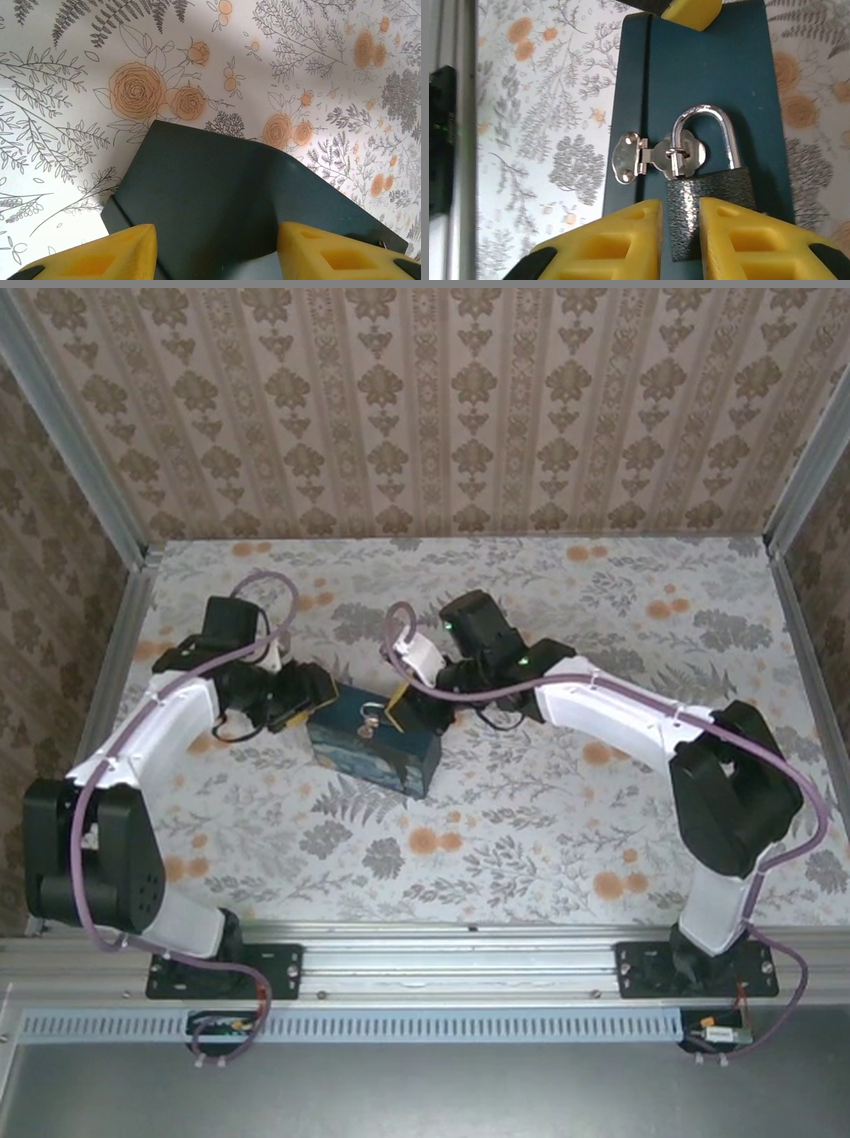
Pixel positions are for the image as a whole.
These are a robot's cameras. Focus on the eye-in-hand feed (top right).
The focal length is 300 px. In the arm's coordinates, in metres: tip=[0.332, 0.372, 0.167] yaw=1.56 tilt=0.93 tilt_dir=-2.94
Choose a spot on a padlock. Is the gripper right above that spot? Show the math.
Padlock: pixel (685, 208)
Spot straight below the gripper: (690, 216)
Gap right in the image ≈ -0.002 m
Gap up in the image ≈ 0.003 m
Image right, in the arm's axes = (cos(yaw), sin(yaw)) = (cos(1.56), sin(1.56)) = (0.011, 1.000)
Image up, in the arm's axes = (-sin(yaw), cos(yaw)) = (-1.000, 0.011)
Move = gap right * image right + gap up * image up = -0.002 * (0.011, 1.000) + 0.003 * (-1.000, 0.011) = (-0.003, -0.002) m
New position = tip + move = (0.332, 0.372) + (-0.003, -0.002) = (0.329, 0.370) m
Distance to move = sqrt((-0.003)^2 + (-0.002)^2) = 0.004 m
Lined up (within 0.02 m)? 0.004 < 0.02, so yes
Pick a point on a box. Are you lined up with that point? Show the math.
Box: pixel (736, 68)
Spot straight below the gripper: (690, 216)
Gap right in the image ≈ 0.021 m
Gap up in the image ≈ 0.061 m
Image right, in the arm's axes = (cos(yaw), sin(yaw)) = (cos(1.56), sin(1.56)) = (0.011, 1.000)
Image up, in the arm's axes = (-sin(yaw), cos(yaw)) = (-1.000, 0.011)
Move = gap right * image right + gap up * image up = 0.021 * (0.011, 1.000) + 0.061 * (-1.000, 0.011) = (-0.061, 0.022) m
New position = tip + move = (0.332, 0.372) + (-0.061, 0.022) = (0.271, 0.394) m
Distance to move = sqrt((-0.061)^2 + 0.022^2) = 0.065 m
Lined up (within 0.02 m)? 0.065 >= 0.02, so no
